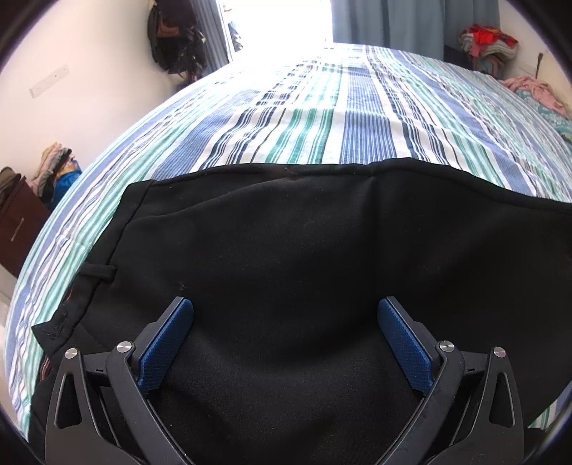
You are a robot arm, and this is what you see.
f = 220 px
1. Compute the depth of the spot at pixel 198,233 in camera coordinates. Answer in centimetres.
12.9
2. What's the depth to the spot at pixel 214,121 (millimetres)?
272
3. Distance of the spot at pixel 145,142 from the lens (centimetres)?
28.4
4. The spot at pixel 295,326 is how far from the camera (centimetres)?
9.3
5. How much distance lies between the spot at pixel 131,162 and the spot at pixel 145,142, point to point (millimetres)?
59
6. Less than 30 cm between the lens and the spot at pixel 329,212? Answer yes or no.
Yes
